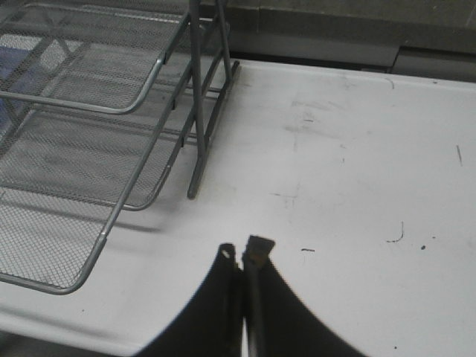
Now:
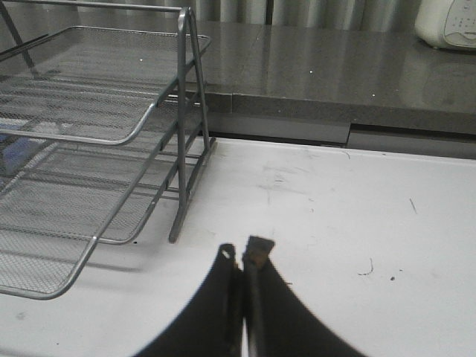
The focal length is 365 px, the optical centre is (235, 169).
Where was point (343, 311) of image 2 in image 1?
[366, 284]
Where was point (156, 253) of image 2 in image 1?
[175, 210]
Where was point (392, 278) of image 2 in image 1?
[423, 247]
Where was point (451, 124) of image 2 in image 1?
out of view
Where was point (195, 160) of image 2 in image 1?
[217, 94]
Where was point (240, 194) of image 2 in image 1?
[264, 138]
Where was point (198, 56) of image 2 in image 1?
out of view
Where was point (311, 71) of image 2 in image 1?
out of view
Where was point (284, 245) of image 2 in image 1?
[308, 204]
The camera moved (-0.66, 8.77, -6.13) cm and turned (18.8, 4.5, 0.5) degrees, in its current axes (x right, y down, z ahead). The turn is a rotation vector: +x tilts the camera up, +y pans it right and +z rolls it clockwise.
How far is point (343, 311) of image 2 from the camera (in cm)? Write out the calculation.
Match in image 1: (366, 284)
Lens distortion: small
Without the rotation = (366, 284) rotated by (-18.8, -4.5, -0.5) degrees = (356, 430)
Disparity in y = 430 − 311 = 119 px
Pixels from centre = 430 − 169 = 261 px
Depth = (focal length × move down − pixels from centre × move ahead) / disparity = (365 × 8.77 − 261 × (-6.13)) / 119 = (3201.05 − (-1599.93)) / 119 = 4800.98 / 119 = 40.3 cm
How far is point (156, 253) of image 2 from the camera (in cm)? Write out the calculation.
Match in image 1: (175, 210)
Lens distortion: small
Without the rotation = (175, 210) rotated by (-18.8, -4.5, -0.5) degrees = (138, 344)
Disparity in y = 344 − 253 = 91 px
Pixels from centre = 344 − 169 = 175 px
Depth = (focal length × move down − pixels from centre × move ahead) / disparity = (365 × 8.77 − 175 × (-6.13)) / 91 = (3201.05 − (-1072.75)) / 91 = 4273.8 / 91 = 47.0 cm
